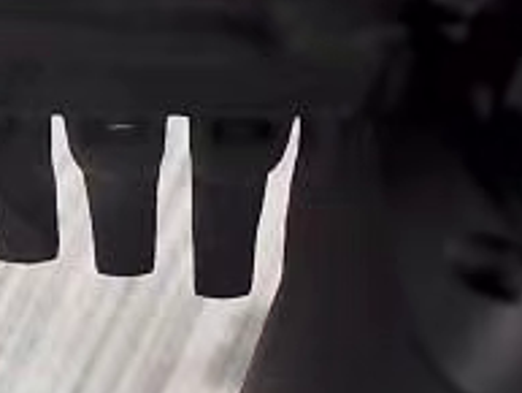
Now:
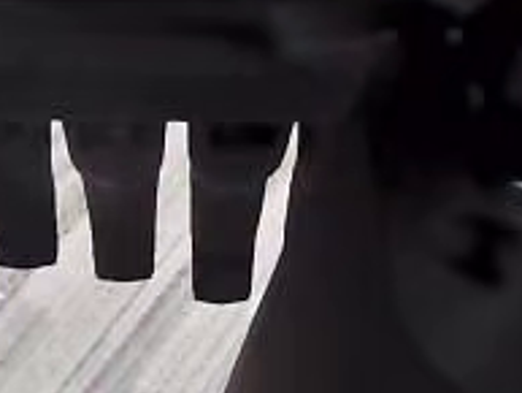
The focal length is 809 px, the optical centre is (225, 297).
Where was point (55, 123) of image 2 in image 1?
on the gripper
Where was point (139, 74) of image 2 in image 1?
on the gripper
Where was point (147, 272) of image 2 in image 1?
on the gripper
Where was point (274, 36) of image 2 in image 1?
on the gripper
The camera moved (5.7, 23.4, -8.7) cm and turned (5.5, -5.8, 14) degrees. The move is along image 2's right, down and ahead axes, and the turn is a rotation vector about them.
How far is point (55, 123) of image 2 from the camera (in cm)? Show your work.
Same point in image 1: it moves with the camera, so can't triangulate
Depth: about 5.6 cm
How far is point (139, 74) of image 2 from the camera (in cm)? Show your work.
Same point in image 1: it moves with the camera, so can't triangulate
Depth: about 6.3 cm
